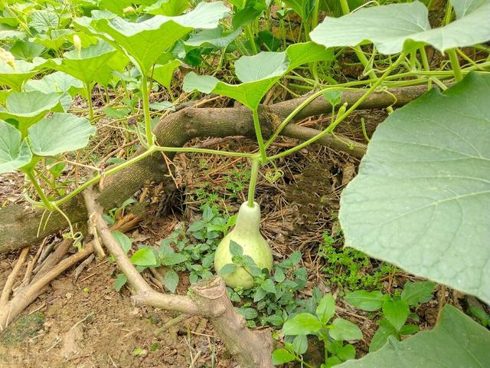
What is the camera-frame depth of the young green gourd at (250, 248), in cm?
113.9
